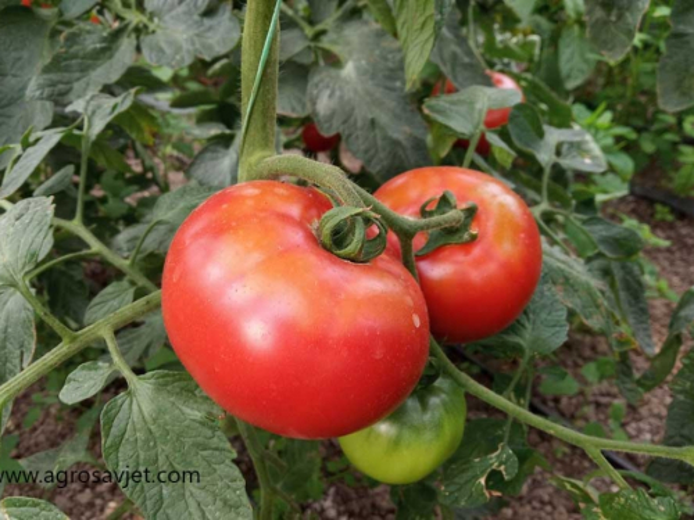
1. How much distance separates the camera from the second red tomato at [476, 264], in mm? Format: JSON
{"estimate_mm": 402}
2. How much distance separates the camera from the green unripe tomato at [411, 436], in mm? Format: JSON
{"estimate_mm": 416}
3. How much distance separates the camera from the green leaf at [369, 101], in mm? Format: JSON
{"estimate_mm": 504}
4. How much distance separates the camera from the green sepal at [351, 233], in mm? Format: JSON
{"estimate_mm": 342}
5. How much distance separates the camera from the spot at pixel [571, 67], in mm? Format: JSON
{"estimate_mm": 682}
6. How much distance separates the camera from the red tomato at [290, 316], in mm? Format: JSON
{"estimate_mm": 325}
